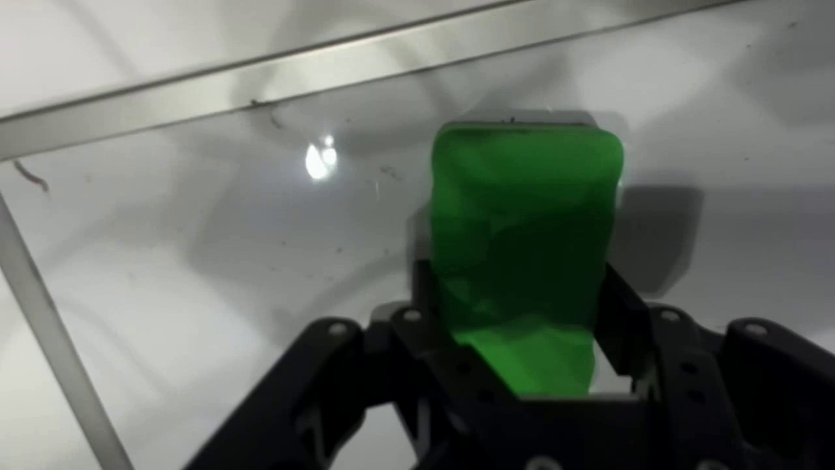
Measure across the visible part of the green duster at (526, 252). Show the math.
Real size ≈ 5.4 cm
Edge pixels: (430, 249), (606, 256)
Size in the image = √((606 − 430)² + (256 − 249)²) = 176 px
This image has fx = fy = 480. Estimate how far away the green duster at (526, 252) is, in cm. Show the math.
Distance = focal length × real size ÷ size in the image = 480 × 5.4 ÷ 176 = 14.7 cm
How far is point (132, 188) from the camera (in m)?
0.171
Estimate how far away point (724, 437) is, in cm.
7.5
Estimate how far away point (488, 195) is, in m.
0.141
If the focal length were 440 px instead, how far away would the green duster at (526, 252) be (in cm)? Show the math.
Distance = focal length × real size ÷ size in the image = 440 × 5.4 ÷ 176 = 13.5 cm
